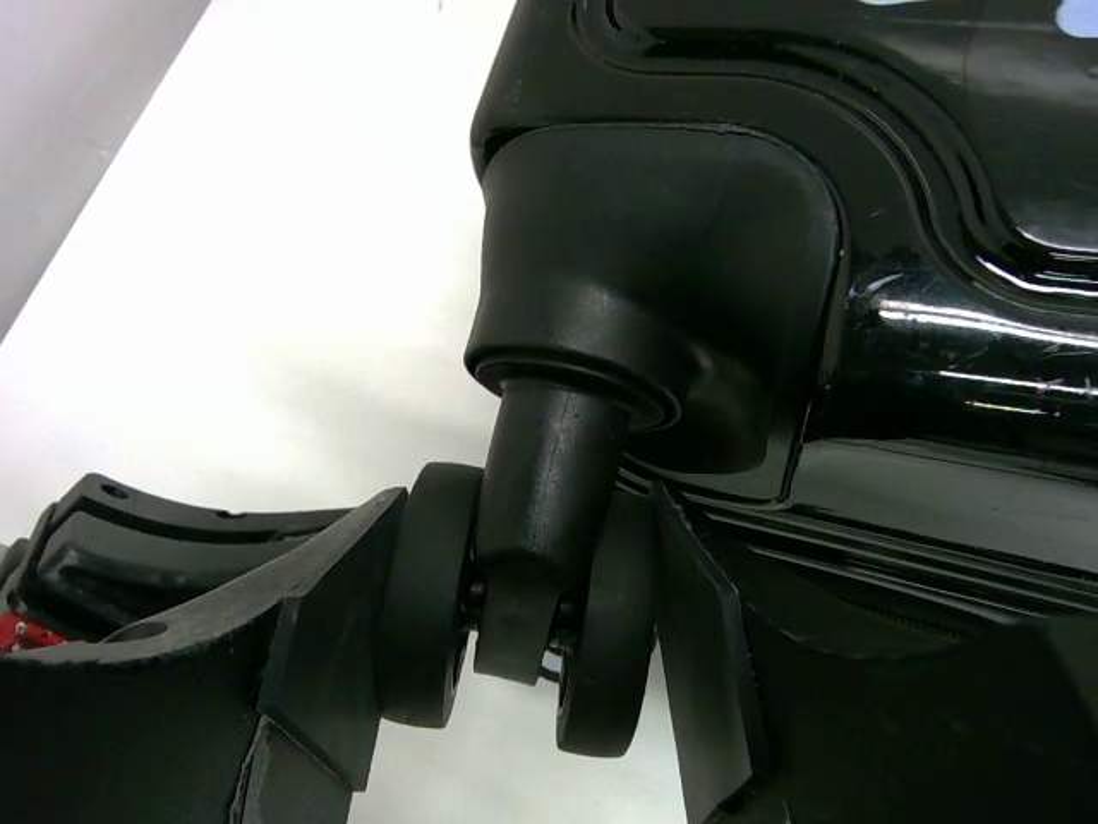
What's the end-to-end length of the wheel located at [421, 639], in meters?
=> 0.051 meters
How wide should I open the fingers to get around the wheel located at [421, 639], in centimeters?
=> 1.4 centimeters
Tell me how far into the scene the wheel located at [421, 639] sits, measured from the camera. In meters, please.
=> 0.125 meters
